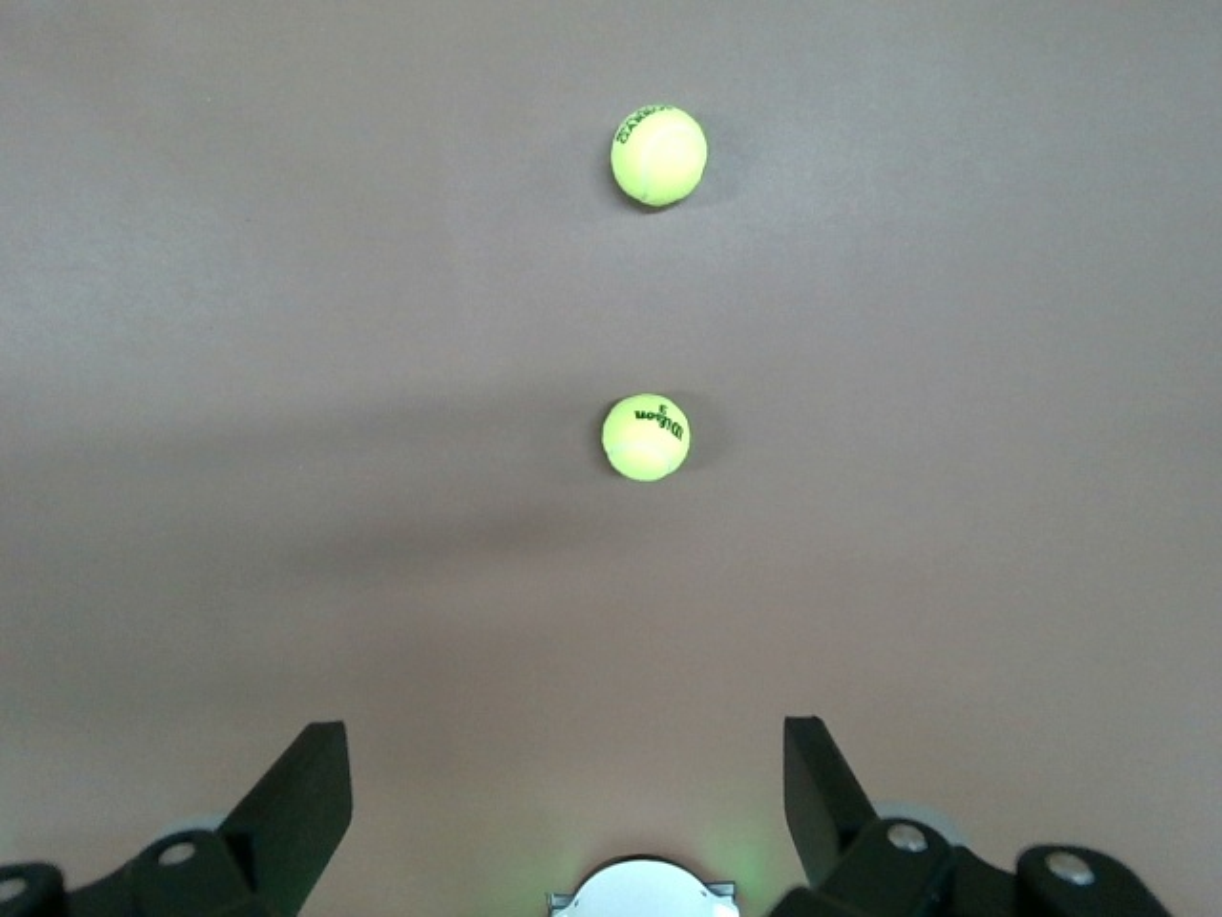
Teleop here, how wide is the tennis ball @ 659,151 so I can set the jaws? [mm] Reply in plain English. -> 66 mm wide.
Depth estimate for the tennis ball @ 659,151, please. [mm] Reply in plain English. -> The camera is 505 mm from the tennis ball @ 659,151.
